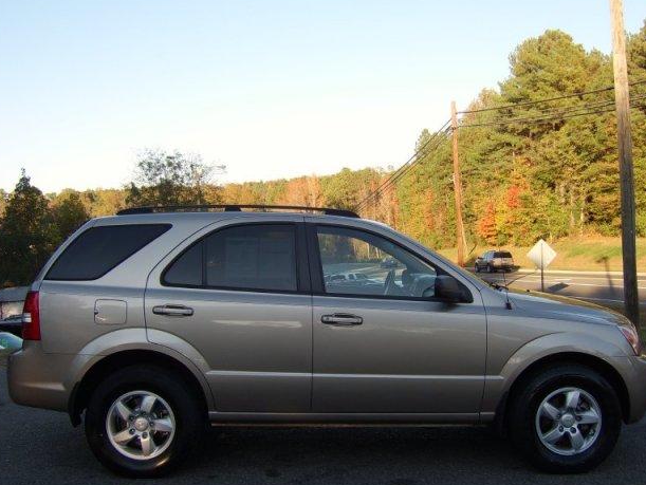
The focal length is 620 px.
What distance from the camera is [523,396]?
4.31 metres

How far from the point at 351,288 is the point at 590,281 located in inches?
1133

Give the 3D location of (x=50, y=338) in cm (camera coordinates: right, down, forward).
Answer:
(-188, 66, 428)

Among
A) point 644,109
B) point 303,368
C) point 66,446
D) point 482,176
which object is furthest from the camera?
point 482,176

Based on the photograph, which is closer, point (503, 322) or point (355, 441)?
point (503, 322)

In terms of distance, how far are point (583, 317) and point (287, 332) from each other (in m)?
2.10

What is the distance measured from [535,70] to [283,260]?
60544 mm

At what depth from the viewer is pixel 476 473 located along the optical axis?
4323mm

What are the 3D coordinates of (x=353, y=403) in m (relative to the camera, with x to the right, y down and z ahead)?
(0.21, 1.11, 4.28)

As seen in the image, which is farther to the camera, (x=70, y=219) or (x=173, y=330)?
(x=70, y=219)

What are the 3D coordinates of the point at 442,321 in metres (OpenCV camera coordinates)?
(0.82, 0.55, 4.30)

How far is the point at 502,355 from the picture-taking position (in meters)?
4.30

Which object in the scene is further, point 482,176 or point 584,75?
point 482,176

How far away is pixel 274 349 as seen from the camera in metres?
4.26

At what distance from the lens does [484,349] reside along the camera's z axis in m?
4.29

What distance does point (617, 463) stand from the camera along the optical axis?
455cm

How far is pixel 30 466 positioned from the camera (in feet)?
15.0

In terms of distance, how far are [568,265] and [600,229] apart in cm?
1211

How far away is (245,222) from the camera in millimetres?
4590

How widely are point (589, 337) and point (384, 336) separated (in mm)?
1443

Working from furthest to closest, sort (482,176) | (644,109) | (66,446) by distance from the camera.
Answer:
(482,176) > (644,109) > (66,446)

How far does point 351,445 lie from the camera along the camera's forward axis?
5037 mm

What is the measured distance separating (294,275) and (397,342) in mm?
861
